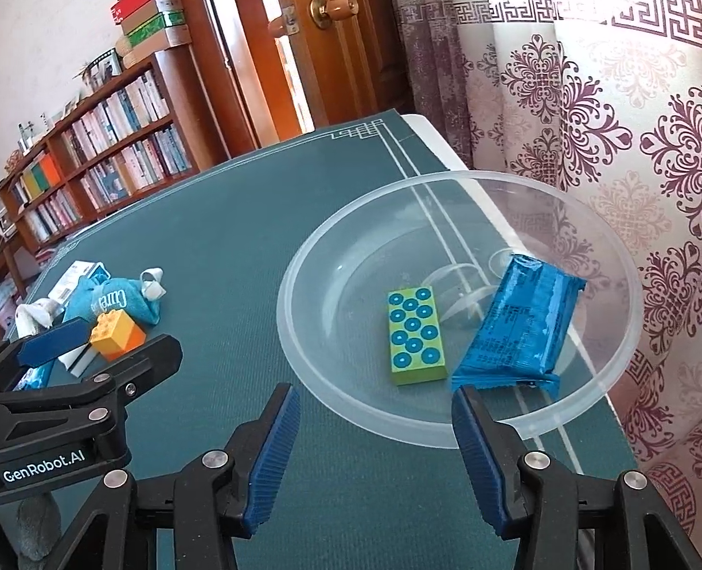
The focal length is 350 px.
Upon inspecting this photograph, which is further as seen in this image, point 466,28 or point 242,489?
point 466,28

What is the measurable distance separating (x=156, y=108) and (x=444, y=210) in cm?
136.1

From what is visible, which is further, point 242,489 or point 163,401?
point 163,401

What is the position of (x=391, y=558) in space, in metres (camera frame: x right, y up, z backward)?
(0.016, -0.123, -0.124)

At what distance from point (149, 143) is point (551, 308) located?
5.097 ft

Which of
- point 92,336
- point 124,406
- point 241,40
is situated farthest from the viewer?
point 241,40

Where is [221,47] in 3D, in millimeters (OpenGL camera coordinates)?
(-529, 945, -1107)

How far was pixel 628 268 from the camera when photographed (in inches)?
6.39

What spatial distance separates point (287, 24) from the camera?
500 mm

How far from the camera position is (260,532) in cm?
14.5

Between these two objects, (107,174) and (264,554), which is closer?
(264,554)

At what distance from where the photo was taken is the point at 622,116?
19.4cm

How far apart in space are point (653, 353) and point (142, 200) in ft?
2.778

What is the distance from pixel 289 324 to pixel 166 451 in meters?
0.125

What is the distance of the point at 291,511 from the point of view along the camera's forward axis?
0.151 m

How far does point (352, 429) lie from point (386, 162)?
12.61 inches

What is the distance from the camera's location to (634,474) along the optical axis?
0.056 metres

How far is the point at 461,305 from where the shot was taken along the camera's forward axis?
21.8 centimetres

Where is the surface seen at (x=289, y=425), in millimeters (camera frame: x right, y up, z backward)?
(-20, -45, -106)

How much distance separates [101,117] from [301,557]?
5.639 ft

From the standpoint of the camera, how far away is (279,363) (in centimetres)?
22.5

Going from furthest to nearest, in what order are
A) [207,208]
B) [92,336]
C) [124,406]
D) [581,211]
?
[207,208] → [92,336] → [581,211] → [124,406]

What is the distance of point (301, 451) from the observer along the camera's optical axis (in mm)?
176
